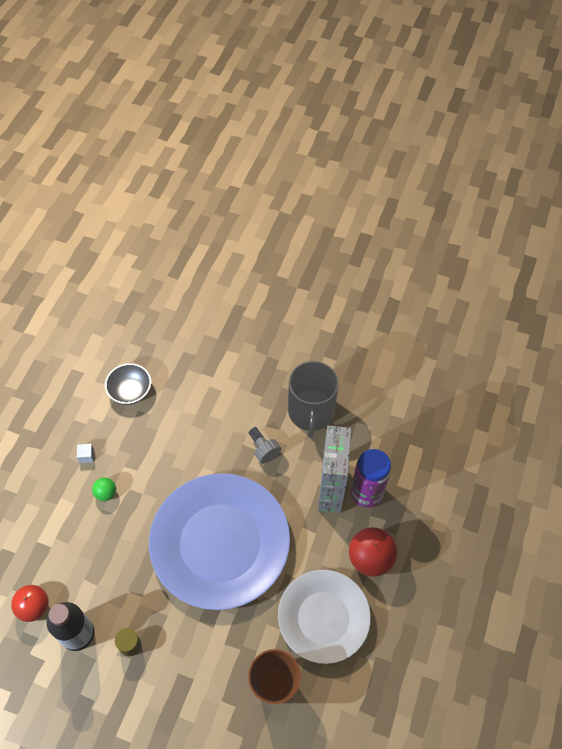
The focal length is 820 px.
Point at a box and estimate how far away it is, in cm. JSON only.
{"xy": [334, 469], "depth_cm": 133.5}
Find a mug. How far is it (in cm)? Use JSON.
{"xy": [313, 390], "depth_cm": 160.2}
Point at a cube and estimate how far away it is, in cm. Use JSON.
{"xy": [85, 453], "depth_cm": 150.8}
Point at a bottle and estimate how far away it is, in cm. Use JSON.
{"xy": [70, 626], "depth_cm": 126.9}
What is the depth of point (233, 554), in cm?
143.7
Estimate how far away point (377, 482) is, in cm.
138.2
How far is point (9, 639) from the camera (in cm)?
136.7
